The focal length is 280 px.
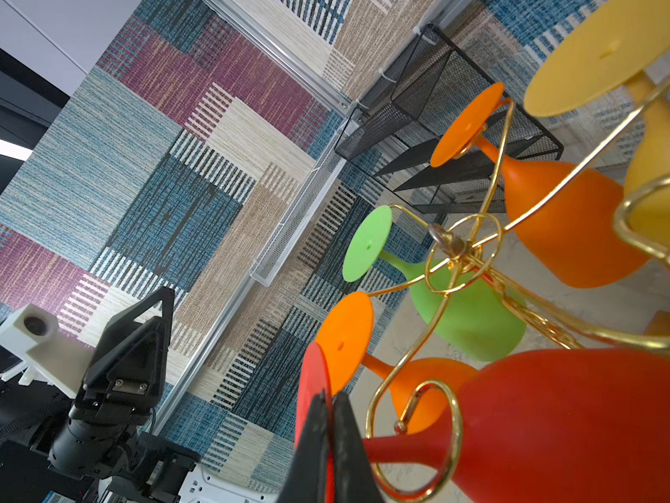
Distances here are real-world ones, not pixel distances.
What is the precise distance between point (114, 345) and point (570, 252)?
1.452ft

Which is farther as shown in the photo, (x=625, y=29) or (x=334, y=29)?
(x=334, y=29)

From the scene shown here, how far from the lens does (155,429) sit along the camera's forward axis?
70.6 cm

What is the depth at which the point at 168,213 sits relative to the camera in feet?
2.28

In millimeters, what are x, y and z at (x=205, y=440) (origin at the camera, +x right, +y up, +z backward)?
(-351, -478, -761)

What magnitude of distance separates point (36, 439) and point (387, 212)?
41.7 cm

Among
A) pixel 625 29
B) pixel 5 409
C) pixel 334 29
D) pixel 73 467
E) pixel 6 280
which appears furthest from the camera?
pixel 6 280

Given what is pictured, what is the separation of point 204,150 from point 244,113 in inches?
5.40

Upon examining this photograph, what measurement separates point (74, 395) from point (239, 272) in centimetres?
49.7

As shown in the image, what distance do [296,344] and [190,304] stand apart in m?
0.30

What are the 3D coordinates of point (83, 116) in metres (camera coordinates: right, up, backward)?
(-0.579, 0.290, -0.633)

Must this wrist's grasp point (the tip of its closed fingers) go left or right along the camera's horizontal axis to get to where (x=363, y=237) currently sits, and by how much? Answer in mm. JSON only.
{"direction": "right", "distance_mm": 31}

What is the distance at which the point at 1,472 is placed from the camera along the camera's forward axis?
0.65m

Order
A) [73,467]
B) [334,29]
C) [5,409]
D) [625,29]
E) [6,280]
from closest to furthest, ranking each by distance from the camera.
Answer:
[625,29], [5,409], [73,467], [334,29], [6,280]

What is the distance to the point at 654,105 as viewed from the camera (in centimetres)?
14.9

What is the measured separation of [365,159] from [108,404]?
753 mm

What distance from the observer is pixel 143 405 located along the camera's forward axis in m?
0.28

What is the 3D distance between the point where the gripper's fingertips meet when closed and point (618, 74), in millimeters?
176

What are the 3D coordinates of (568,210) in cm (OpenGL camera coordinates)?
(18.6, 3.1, -22.9)

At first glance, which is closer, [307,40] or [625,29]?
[625,29]

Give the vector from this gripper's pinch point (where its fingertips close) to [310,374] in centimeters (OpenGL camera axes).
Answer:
(-0.7, 0.4, -1.6)

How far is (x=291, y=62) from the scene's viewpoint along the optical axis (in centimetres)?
73.4

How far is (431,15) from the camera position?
1.275ft

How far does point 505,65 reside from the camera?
1.513ft

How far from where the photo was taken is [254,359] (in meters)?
0.78

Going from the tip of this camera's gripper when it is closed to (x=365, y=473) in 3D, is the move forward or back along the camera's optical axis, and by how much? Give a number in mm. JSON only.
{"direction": "back", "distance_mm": 32}

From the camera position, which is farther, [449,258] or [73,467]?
[73,467]
